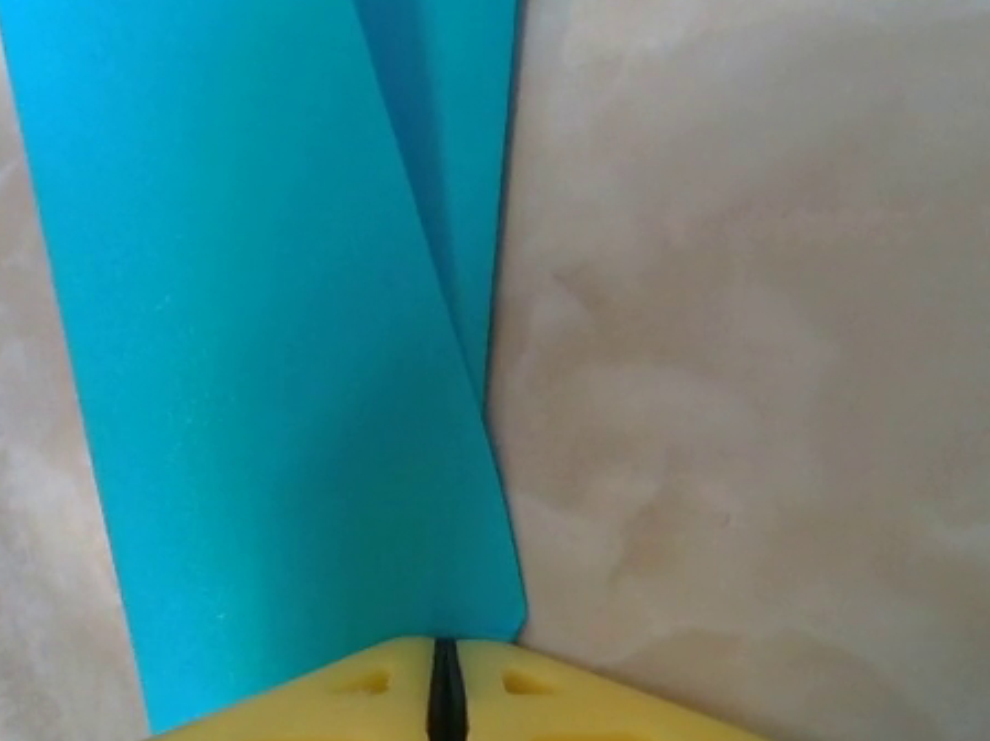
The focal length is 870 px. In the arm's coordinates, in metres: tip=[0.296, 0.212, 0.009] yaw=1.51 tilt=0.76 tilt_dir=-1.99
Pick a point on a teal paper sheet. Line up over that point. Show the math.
Teal paper sheet: pixel (294, 453)
Where the gripper would land: (461, 673)
Gap right in the picture ≈ -0.009 m
Gap up in the picture ≈ 0.027 m
Picture right, in the arm's axes = (cos(yaw), sin(yaw)) = (cos(1.51), sin(1.51)) = (0.061, 0.998)
Picture up, in the arm's axes = (-sin(yaw), cos(yaw)) = (-0.998, 0.061)
Move = gap right · picture right + gap up · picture up = -0.009 · (0.061, 0.998) + 0.027 · (-0.998, 0.061) = (-0.027, -0.007) m
Target = tip + move = (0.296, 0.212) + (-0.027, -0.007) = (0.269, 0.205) m
Length of the move = √((-0.027)² + (-0.007)²) = 0.028 m
Lined up before moving (within 0.02 m)? 0.028 ≥ 0.02, so no
